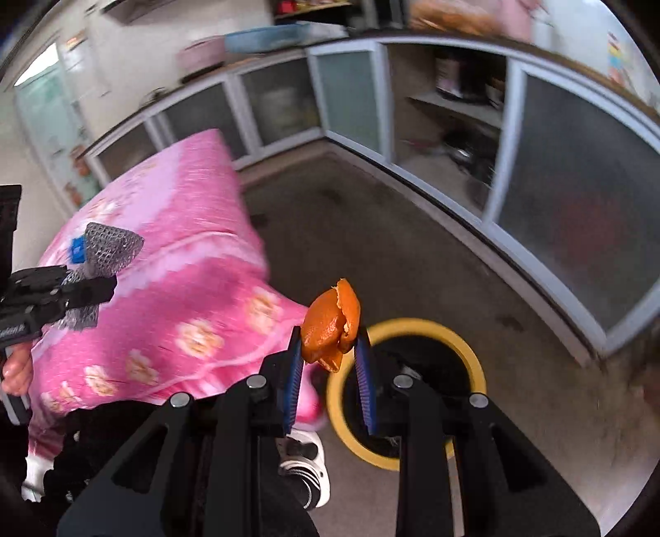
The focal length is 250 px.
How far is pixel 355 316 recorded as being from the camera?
11.2cm

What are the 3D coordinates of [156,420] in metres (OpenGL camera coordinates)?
(-0.052, -0.045, -0.052)

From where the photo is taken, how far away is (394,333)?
44.8 cm

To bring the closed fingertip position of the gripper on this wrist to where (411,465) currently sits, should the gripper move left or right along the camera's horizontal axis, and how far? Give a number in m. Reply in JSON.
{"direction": "right", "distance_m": 0.019}

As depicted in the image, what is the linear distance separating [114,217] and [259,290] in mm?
454

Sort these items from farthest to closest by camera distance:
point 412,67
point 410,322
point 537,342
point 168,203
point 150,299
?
point 412,67, point 537,342, point 410,322, point 168,203, point 150,299

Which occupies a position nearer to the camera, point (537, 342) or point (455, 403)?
point (455, 403)

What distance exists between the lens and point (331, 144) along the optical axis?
1474 mm

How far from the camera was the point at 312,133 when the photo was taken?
4.690ft

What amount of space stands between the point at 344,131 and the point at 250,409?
1.420 metres

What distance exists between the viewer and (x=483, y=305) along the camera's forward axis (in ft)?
2.333

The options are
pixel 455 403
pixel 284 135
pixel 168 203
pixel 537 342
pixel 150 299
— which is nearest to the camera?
pixel 455 403

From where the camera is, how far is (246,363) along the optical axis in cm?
26.4

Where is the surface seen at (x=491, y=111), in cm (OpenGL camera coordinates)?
(61.6, 59.9, -68.4)

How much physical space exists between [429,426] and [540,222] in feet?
2.425

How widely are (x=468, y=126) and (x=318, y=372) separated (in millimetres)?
1348

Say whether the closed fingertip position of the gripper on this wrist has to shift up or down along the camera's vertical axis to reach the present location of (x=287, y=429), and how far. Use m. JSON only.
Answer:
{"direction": "down", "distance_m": 0.017}

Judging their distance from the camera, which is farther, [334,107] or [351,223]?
[334,107]

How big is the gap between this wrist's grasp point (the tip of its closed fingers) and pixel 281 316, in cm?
15.9

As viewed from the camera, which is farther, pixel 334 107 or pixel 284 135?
pixel 284 135

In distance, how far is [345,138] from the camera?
126.2cm

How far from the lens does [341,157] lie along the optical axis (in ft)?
4.750

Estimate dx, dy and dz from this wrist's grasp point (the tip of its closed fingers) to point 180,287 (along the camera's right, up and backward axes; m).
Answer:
(-0.162, 0.017, -0.110)

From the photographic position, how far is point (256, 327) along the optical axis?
25.8cm

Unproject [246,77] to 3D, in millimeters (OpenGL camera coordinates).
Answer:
(-451, 1023, -1020)

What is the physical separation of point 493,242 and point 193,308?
82.7 centimetres

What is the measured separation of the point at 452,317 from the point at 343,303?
716 millimetres
